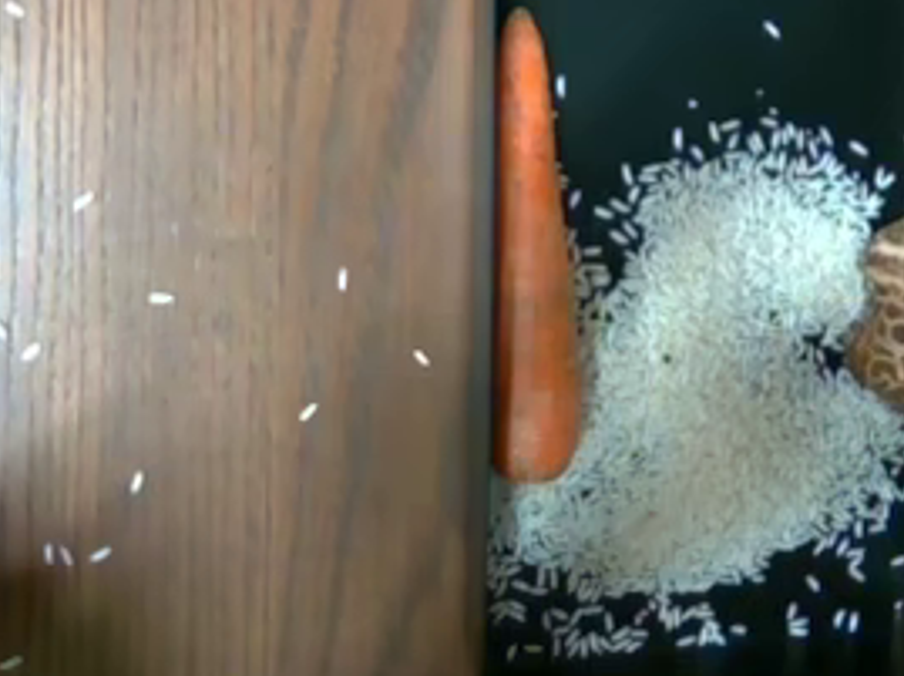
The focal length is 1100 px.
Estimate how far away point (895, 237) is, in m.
0.340
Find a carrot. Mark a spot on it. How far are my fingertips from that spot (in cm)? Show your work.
Where the fingertips would meet: at (378, 645), depth ≈ 9.5 cm
Carrot: at (539, 371), depth ≈ 30.9 cm
Ahead = object depth − fingertip depth = 30.9 − 9.5 = 21.4 cm
Right of the fingertips ≈ 4.3 cm
Down from the fingertips ≈ -0.2 cm
Total distance = √(ahead² + right² + down²) = √(21.4² + 4.3² + (-0.2)²) = 21.8 cm
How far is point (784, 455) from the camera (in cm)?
35.5
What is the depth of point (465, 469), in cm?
33.7
